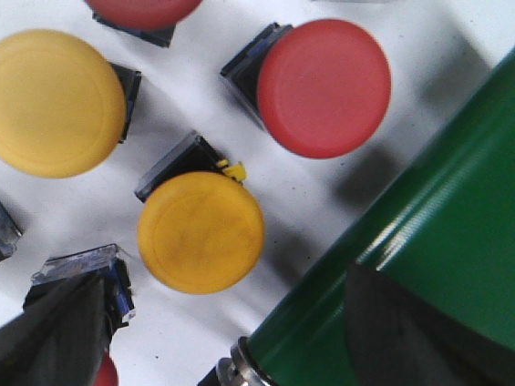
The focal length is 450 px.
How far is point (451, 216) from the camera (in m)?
0.146
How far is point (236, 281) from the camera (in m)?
0.138
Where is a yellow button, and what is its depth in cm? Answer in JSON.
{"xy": [50, 108], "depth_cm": 11.5}
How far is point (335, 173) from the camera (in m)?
0.211
